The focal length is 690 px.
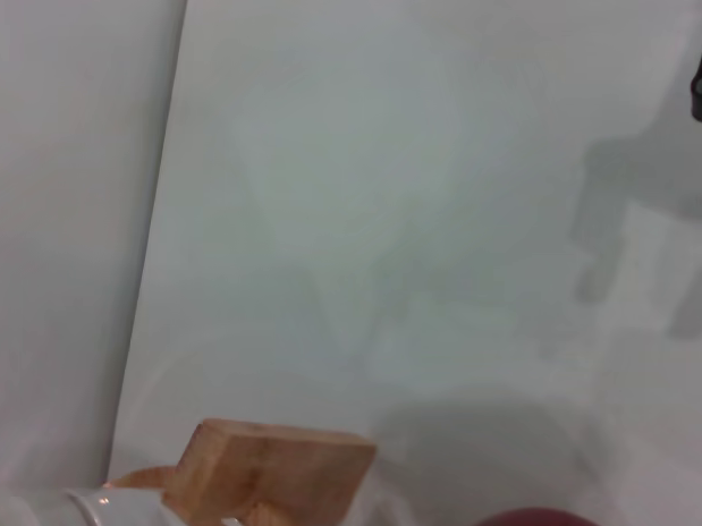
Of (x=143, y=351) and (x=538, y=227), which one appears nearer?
(x=538, y=227)

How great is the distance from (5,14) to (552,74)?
0.28 meters

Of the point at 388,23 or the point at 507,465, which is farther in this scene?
the point at 388,23

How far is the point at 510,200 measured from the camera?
34.2cm

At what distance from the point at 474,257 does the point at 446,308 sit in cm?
2.9

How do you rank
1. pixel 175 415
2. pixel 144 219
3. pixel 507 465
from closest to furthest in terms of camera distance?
pixel 507 465 → pixel 175 415 → pixel 144 219

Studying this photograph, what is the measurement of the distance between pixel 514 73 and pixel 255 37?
17.4 centimetres

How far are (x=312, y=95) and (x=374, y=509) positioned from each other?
0.23m

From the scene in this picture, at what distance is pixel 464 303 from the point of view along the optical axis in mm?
338

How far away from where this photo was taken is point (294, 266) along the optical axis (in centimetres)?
38.6

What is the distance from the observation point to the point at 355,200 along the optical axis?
0.38m

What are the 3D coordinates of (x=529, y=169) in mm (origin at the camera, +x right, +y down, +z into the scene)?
(88, -46, 343)

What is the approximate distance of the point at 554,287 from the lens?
32.2 centimetres

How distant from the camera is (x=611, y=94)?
0.34 metres

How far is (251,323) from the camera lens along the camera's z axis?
0.39 meters

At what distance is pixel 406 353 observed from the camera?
13.55 inches

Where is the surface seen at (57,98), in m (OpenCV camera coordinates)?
(-0.166, -0.094, 0.393)

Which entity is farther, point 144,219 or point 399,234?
point 144,219

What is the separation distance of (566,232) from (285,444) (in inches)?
6.49

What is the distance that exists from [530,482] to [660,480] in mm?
52

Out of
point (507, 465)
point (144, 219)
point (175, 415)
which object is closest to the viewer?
point (507, 465)

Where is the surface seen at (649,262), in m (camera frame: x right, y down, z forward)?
(0.131, 0.000, 0.308)

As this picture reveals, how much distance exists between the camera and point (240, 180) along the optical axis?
418mm
